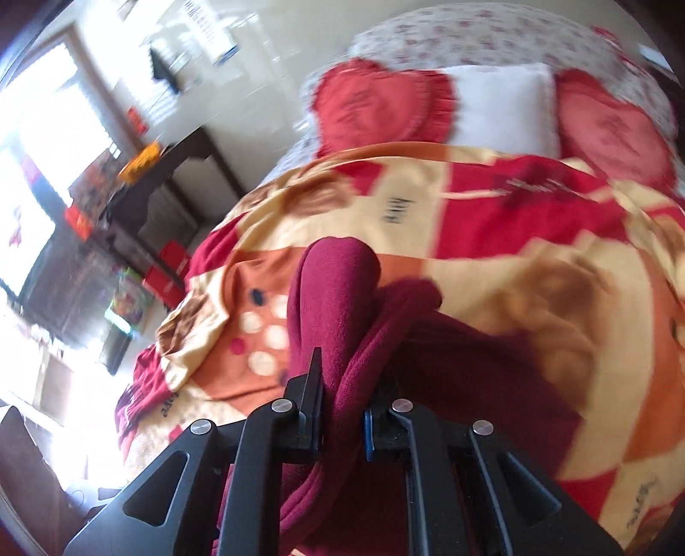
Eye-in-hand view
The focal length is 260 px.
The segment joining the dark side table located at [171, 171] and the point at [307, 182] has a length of 134.5 centimeters.
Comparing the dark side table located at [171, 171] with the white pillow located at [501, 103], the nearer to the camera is the white pillow.
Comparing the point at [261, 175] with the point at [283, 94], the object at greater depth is the point at [261, 175].
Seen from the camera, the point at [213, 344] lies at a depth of 34.6 centimeters.
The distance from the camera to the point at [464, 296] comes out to 21.4 centimeters.
